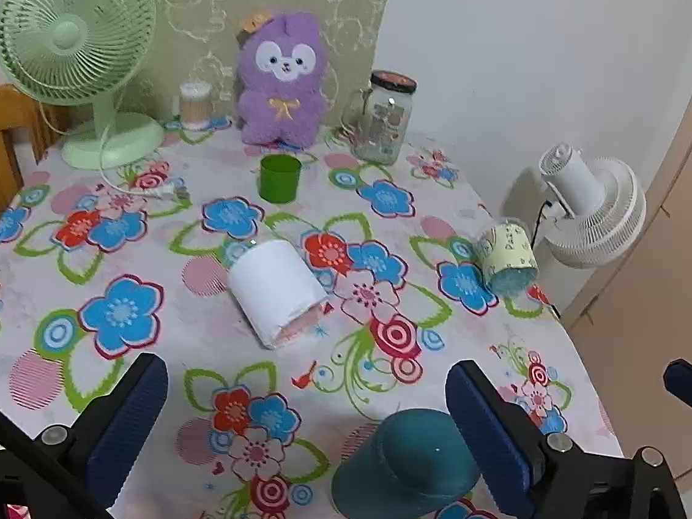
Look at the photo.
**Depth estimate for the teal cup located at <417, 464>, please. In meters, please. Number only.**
0.155

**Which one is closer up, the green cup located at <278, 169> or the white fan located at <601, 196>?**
green cup

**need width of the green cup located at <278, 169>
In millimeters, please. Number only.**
48

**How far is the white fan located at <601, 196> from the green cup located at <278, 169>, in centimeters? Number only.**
69.4

